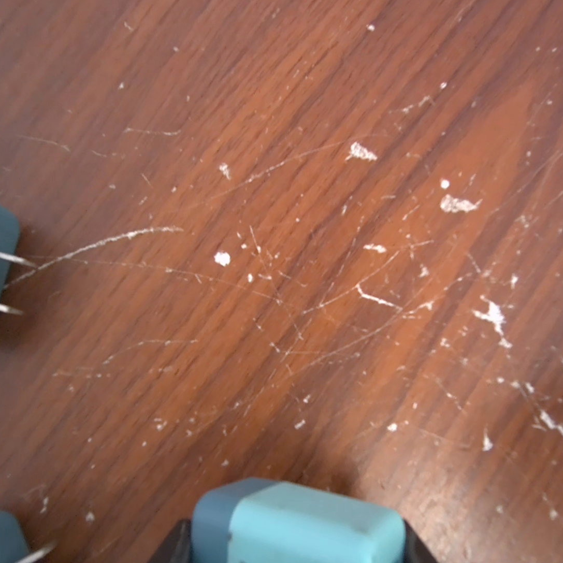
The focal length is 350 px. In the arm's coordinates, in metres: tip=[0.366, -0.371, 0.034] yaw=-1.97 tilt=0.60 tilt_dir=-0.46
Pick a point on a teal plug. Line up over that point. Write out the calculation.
Teal plug: at (305, 544)
Going straight down, the gripper lands at: (286, 510)
Offset right in the image: about 0.003 m
Offset up in the image: about 0.009 m (measured in the arm's xy plane; from this camera angle, the point appears below the landing spot)
Image right, in the arm's axes = (cos(yaw), sin(yaw)) = (cos(-1.97), sin(-1.97)) = (-0.389, -0.921)
Image up, in the arm's axes = (-sin(yaw), cos(yaw)) = (0.921, -0.389)
Move = offset right * image right + offset up * image up = 0.003 * (-0.389, -0.921) + 0.009 * (0.921, -0.389) = (0.007, -0.006) m
Target = tip + move = (0.366, -0.371) + (0.007, -0.006) = (0.373, -0.377) m
Length of the move = sqrt(0.007^2 + (-0.006)^2) = 0.009 m
Already lined up (within 0.02 m)? 0.009 < 0.02, so yes
